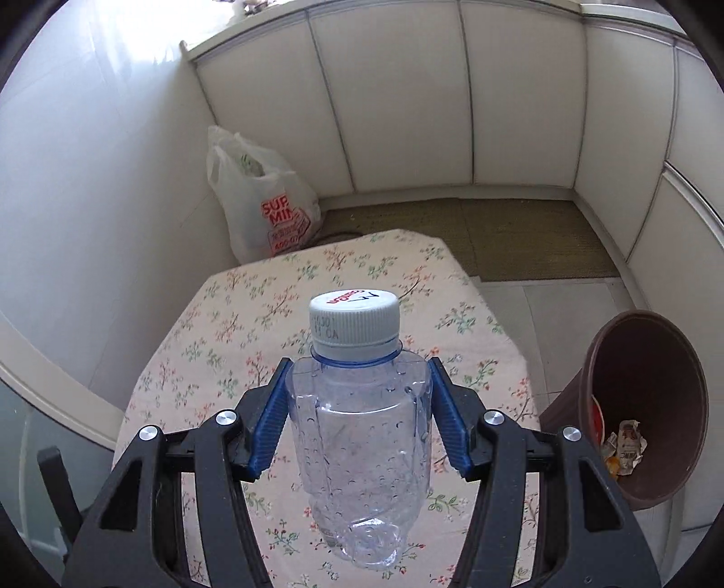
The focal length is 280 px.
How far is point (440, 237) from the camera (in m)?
0.822
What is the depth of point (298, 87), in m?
0.636
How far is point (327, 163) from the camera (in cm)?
84.5
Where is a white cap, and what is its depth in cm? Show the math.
Location: (355, 325)
Opposite edges: (310, 325), (399, 325)
Size in the image = 399 - 310 = 89 px
Physical size ~ 3.2 cm
Depth = focal length * physical size / size in the image = 280 * 3.2 / 89 = 10.1 cm
